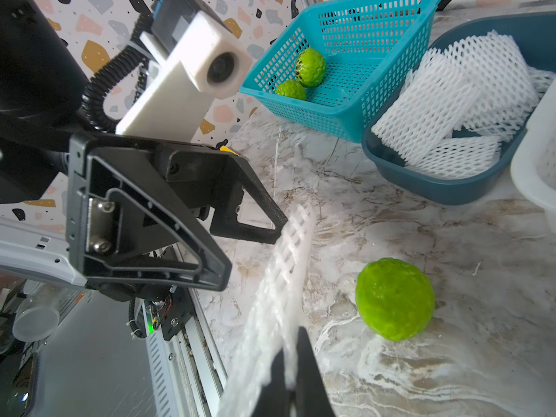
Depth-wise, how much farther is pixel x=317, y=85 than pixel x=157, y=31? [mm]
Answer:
424 mm
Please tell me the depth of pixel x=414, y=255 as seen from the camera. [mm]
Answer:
272 mm
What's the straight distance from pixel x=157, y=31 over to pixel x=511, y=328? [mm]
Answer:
345 mm
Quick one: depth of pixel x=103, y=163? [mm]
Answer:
117 mm
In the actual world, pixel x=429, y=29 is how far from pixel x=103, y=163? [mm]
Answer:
466 mm
